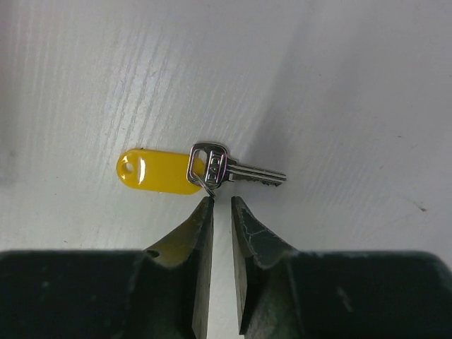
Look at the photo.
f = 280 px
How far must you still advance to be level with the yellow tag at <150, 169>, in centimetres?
~1.4 cm
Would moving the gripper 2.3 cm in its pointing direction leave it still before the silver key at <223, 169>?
no
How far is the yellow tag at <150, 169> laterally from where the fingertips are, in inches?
1.6 in to the left
